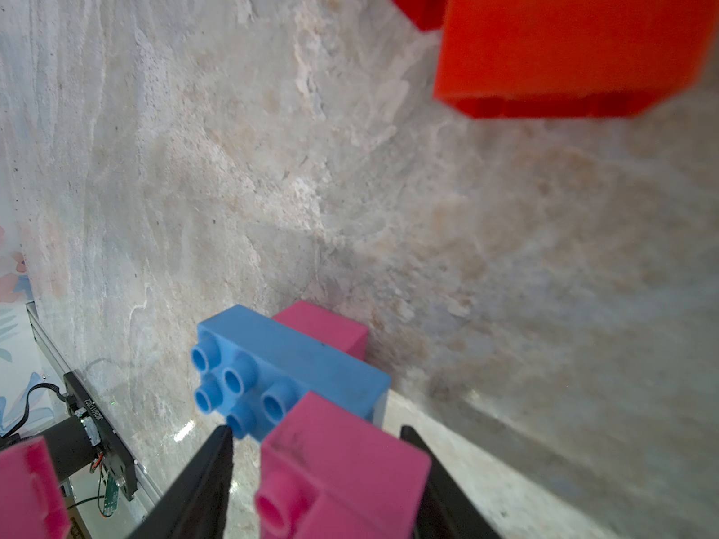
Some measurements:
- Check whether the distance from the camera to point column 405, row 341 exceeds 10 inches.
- nope
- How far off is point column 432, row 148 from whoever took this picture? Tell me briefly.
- Around 3.4 inches.
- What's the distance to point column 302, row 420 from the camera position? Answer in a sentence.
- I'd estimate 2.7 inches.
